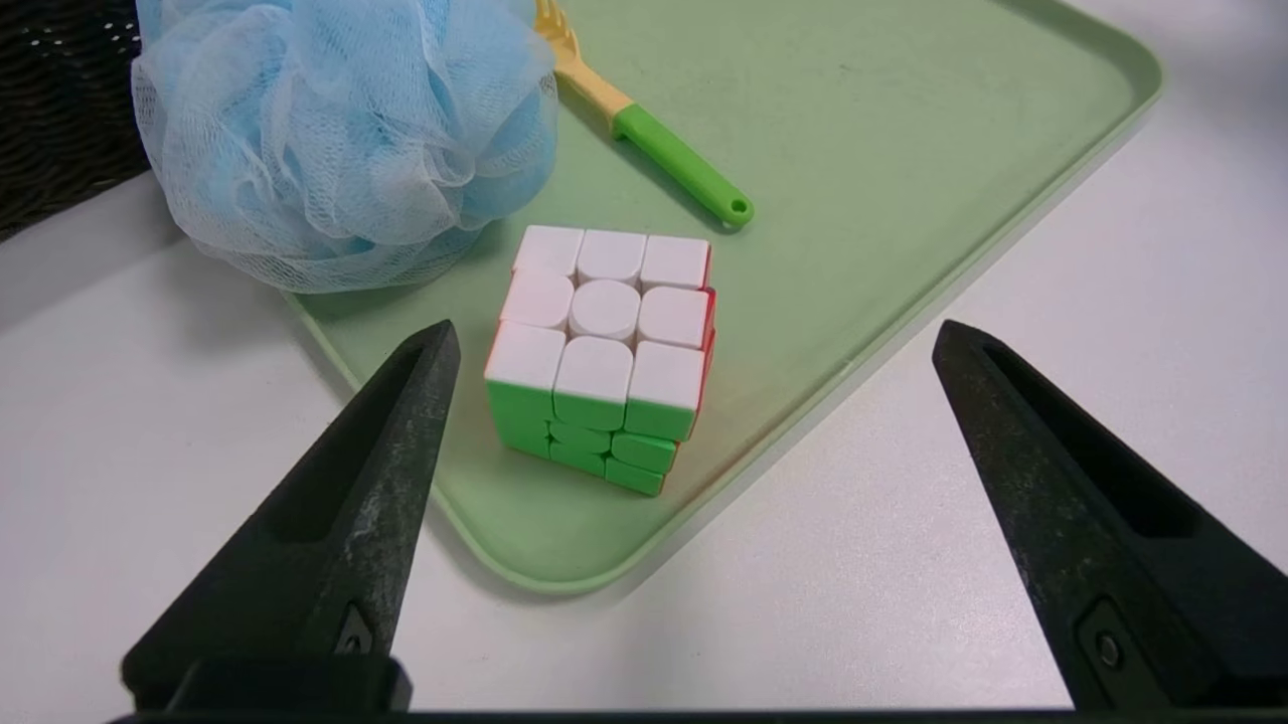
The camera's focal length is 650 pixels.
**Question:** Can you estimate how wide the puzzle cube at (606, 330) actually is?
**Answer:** 57 millimetres

